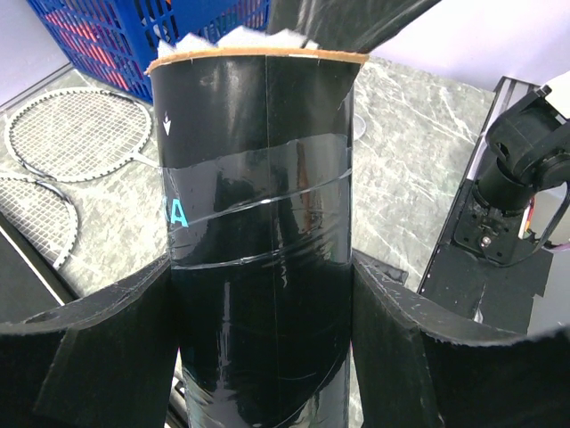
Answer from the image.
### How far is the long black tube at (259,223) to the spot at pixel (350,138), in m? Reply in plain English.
Around 0.04 m.

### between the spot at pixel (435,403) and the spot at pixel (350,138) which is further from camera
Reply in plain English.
It's the spot at pixel (350,138).

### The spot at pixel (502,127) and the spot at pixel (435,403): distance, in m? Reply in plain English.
Around 0.39 m.

